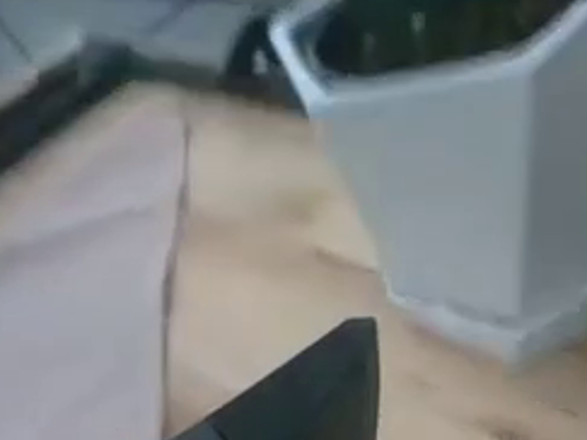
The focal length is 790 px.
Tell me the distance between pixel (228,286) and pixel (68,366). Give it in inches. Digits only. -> 3.5
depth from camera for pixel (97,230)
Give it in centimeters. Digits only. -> 53.2
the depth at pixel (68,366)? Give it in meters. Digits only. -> 0.442
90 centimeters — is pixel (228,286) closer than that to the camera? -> yes
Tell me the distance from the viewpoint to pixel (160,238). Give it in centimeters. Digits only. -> 50.0
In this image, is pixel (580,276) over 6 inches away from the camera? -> yes
